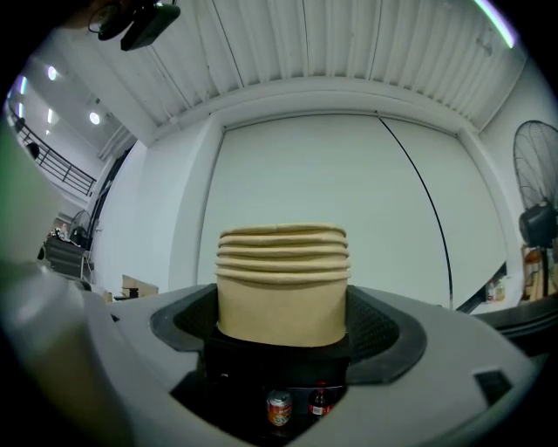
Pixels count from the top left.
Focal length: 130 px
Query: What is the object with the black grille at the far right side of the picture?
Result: It is a fan.
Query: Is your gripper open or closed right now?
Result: Open, around the stack
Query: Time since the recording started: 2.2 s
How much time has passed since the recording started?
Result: 2.2 s
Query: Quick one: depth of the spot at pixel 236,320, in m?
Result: I'd estimate 0.064 metres.
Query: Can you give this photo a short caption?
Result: A stack of tan paper cups or bowls seen up close in a tall white room, with a can and a bottle below it.
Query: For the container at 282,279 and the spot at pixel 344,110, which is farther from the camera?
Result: The spot at pixel 344,110, by depth.
